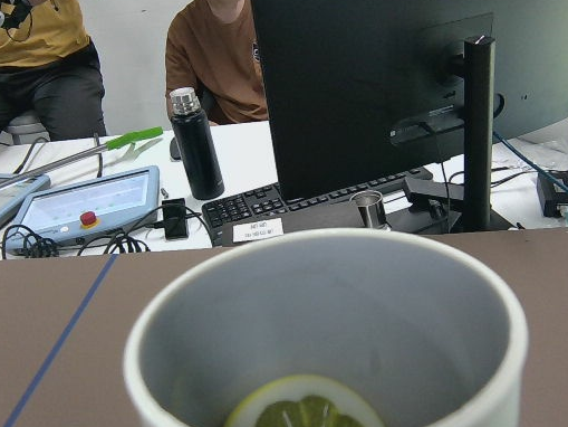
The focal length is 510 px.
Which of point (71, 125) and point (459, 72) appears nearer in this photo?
point (459, 72)

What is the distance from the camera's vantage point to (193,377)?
0.493ft

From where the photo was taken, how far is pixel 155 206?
104.3cm

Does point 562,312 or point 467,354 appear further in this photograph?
point 562,312

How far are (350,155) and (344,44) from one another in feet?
0.546

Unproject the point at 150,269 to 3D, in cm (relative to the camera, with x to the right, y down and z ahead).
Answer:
(-18.9, 7.9, 73.4)

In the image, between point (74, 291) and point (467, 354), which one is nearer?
point (467, 354)

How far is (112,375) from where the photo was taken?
1.915 feet

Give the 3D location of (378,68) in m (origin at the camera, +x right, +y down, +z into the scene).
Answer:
(0.128, -0.196, 0.688)

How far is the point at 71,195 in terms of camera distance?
44.31 inches

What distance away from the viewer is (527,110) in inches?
31.92

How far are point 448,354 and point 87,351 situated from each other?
560 millimetres

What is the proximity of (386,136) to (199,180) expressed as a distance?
0.446 metres

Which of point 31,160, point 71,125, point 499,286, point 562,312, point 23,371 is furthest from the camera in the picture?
point 71,125

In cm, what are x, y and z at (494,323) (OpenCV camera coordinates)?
(5.4, 2.8, 13.1)

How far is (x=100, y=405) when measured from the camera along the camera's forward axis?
1.807 ft

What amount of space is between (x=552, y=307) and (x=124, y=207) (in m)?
0.793

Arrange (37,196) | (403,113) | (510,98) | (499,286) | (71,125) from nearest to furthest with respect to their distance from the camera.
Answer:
(499,286)
(403,113)
(510,98)
(37,196)
(71,125)

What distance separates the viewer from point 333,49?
25.83 inches

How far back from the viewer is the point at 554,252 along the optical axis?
0.637 meters

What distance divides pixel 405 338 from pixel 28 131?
1886mm

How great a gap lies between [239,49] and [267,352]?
1.575m

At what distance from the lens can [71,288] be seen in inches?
28.57
